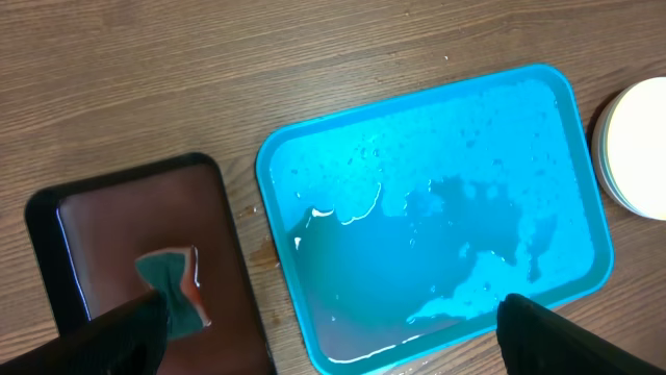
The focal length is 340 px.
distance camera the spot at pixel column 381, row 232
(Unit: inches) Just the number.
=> 16.1
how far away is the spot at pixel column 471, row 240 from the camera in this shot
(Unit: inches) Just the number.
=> 16.8
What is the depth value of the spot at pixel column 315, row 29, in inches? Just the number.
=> 15.9
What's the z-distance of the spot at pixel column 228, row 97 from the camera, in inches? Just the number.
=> 15.2
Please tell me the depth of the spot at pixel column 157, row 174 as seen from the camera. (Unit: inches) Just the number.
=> 14.6
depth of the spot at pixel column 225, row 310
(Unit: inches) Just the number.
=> 15.0
